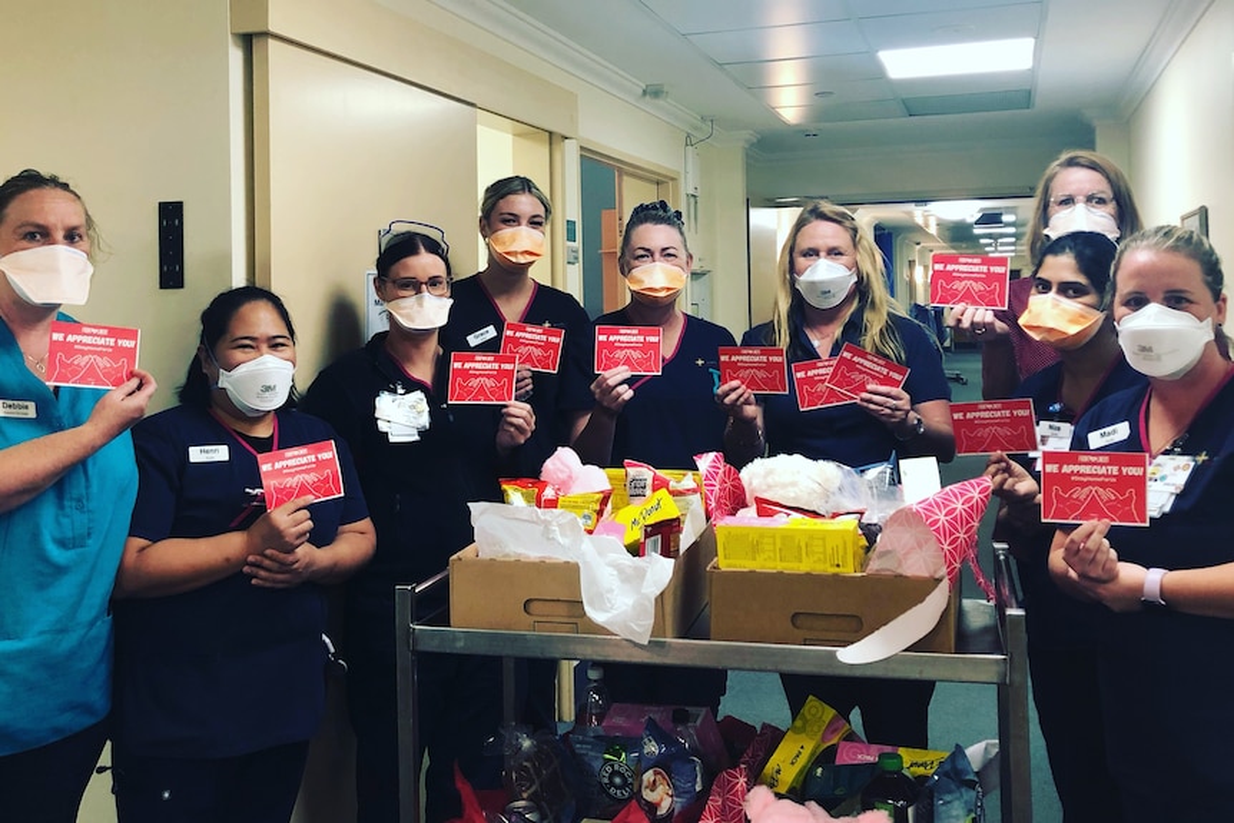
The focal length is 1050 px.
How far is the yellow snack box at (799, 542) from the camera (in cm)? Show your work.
Edge pixels: (716, 545), (866, 545)
Actual size ≈ 21.8 cm
Size in the image = 866 − 716 = 150 px
Distance from the camera = focal length × actual size ÷ size in the image = 1050 × 21.8 ÷ 150 = 152.6 cm
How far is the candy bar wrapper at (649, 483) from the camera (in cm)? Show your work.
Edge pixels: (625, 481), (670, 481)
Actual size ≈ 7.9 cm
Size in the image = 670 − 625 = 45 px
Distance from the camera = focal length × actual size ÷ size in the image = 1050 × 7.9 ÷ 45 = 184.3 cm
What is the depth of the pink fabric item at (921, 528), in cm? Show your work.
Edge pixels: (865, 569), (981, 569)
Actual size ≈ 16.4 cm
Size in the image = 981 − 865 = 116 px
Distance from the camera = focal length × actual size ÷ size in the image = 1050 × 16.4 ÷ 116 = 148.4 cm
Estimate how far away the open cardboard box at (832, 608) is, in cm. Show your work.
Edge pixels: (708, 602), (957, 618)
Actual size ≈ 35.9 cm
Size in the image = √((957 − 708)² + (618 − 602)²) = 250 px
Distance from the camera = focal length × actual size ÷ size in the image = 1050 × 35.9 ÷ 250 = 150.8 cm
